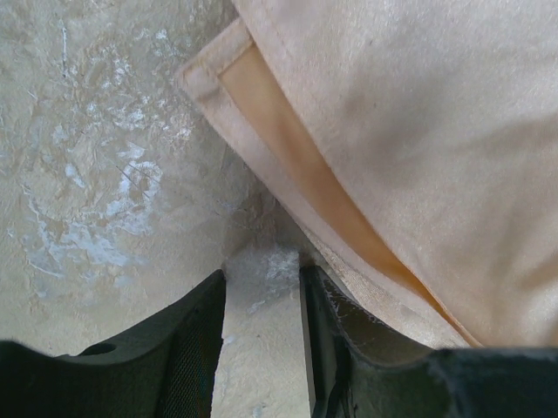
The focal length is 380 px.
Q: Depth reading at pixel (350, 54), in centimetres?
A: around 11.2 cm
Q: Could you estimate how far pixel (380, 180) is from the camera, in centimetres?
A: around 13.2 cm
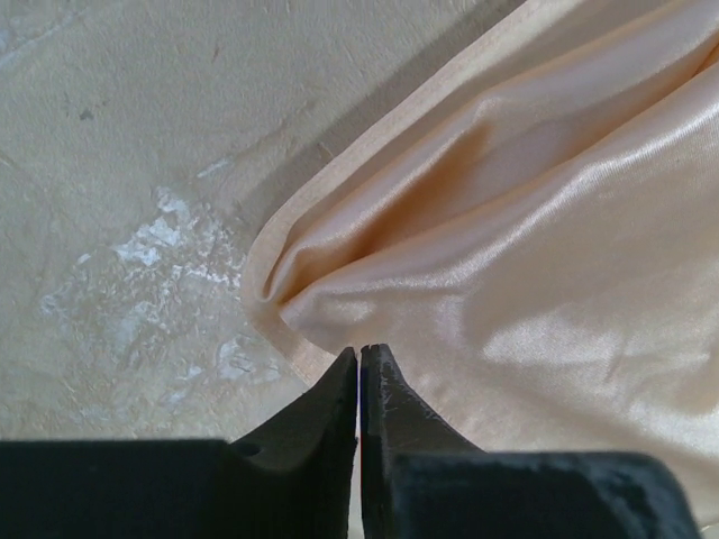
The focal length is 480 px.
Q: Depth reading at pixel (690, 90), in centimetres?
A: around 13.3 cm
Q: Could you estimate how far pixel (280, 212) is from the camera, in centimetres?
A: around 16.6 cm
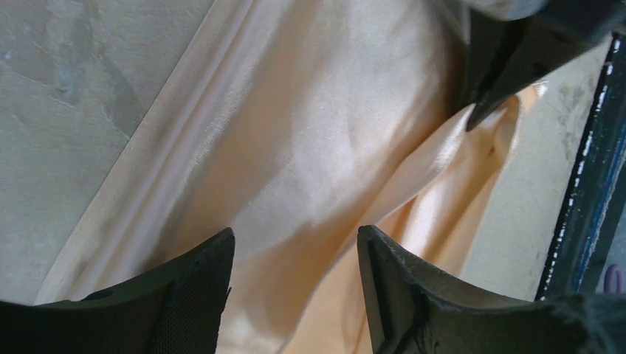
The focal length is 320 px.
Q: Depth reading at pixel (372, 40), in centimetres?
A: around 17.0 cm
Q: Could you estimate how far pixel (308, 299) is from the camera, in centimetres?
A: around 19.5 cm
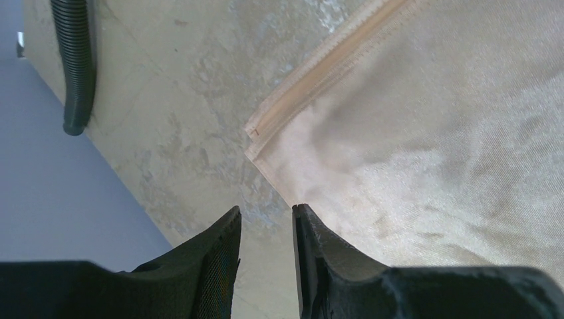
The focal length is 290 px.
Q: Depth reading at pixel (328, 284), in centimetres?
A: around 6.5 cm
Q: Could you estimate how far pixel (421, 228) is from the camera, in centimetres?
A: around 17.4 cm
